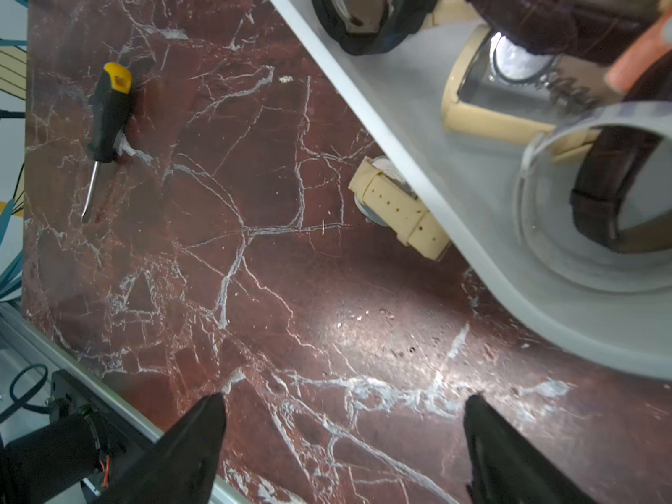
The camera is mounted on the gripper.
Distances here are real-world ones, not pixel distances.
The direct distance between the spot at (297, 171) and the spot at (111, 85) works out to 197 millimetres.
The distance from the camera to the spot at (282, 458) comes out to 215 millimetres.
The distance separating the spot at (105, 120) and the spot at (399, 224) is roughly 295 millimetres.
The z-distance from the camera to the spot at (496, 367) is 147 millimetres.
Between the spot at (105, 120) and the spot at (489, 46), the greater distance from the camera belongs to the spot at (105, 120).
The vector from the spot at (496, 367) to the spot at (489, 46) has a length of 140 millimetres.
The distance from the camera to the spot at (297, 171) comes out to 194 millimetres.
